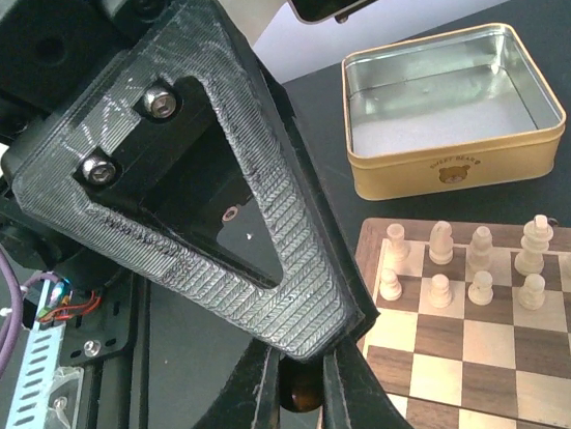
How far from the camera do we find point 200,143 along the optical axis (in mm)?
127

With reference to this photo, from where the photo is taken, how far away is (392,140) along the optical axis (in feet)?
1.467

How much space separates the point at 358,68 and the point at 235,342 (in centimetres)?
33.7

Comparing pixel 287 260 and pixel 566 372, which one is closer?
pixel 287 260

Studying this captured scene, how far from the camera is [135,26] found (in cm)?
8.6

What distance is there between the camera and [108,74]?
0.294 feet

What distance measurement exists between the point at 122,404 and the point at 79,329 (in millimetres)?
95

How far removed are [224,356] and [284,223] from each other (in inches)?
11.09

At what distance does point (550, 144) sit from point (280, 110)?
1.011 ft

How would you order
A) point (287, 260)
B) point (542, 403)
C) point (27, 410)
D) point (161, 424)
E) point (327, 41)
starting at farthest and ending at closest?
point (327, 41)
point (27, 410)
point (161, 424)
point (542, 403)
point (287, 260)

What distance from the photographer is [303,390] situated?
85 mm

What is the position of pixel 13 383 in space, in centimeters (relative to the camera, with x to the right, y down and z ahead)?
(-25.4, 15.9, 37.8)

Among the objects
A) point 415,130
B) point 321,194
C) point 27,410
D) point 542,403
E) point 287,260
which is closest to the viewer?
point 287,260

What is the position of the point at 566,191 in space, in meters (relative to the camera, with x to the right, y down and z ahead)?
(0.242, -0.020, 0.343)

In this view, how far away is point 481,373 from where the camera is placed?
253 millimetres

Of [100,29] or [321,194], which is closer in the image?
[100,29]

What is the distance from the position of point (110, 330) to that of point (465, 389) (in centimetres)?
29.8

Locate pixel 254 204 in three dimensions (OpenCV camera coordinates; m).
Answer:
(-0.033, -0.011, 0.439)

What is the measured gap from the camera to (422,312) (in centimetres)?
28.9

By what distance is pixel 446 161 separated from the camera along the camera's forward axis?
1.152 ft

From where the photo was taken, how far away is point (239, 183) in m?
0.126
